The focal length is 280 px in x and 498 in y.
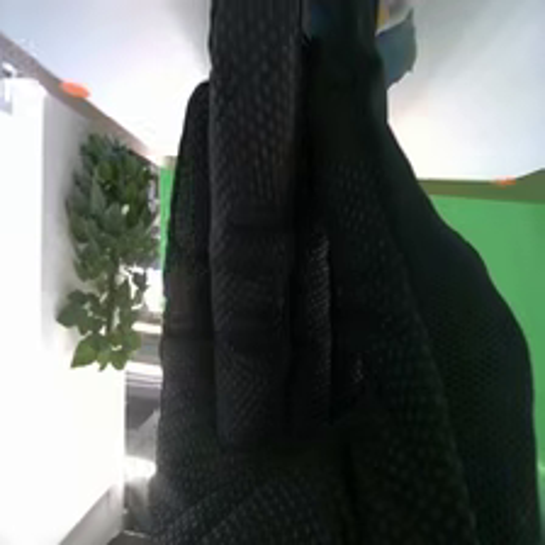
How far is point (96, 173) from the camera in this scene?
2.362 meters

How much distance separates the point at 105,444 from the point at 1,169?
71.11 inches

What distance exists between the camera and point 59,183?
2298mm

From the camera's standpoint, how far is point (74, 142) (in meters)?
2.389

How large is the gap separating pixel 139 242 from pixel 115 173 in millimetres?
397

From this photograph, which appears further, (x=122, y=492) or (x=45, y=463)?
(x=122, y=492)

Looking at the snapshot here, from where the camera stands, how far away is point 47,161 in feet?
7.223

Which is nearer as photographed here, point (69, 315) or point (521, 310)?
point (521, 310)

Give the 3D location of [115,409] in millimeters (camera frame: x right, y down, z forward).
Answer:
(-1810, 888, 3094)

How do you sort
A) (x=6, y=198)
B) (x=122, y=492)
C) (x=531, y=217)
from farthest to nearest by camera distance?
(x=122, y=492)
(x=6, y=198)
(x=531, y=217)

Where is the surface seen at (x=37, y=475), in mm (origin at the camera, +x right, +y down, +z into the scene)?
(-2000, 971, 2297)

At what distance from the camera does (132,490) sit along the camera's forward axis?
3.366m

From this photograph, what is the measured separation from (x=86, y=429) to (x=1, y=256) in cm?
120.8

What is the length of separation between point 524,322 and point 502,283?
102 mm

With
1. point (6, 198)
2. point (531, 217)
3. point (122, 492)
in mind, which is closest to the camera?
point (531, 217)

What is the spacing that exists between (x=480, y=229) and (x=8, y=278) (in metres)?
2.918

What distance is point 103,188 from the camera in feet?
7.921

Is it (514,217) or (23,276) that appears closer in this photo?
(514,217)

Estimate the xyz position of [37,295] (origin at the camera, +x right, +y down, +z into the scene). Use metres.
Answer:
(-1.925, 0.113, 2.207)

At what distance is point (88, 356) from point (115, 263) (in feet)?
1.738

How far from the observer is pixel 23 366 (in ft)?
7.047

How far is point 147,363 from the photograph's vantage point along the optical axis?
3437 millimetres

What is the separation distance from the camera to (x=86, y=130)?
249.5 cm
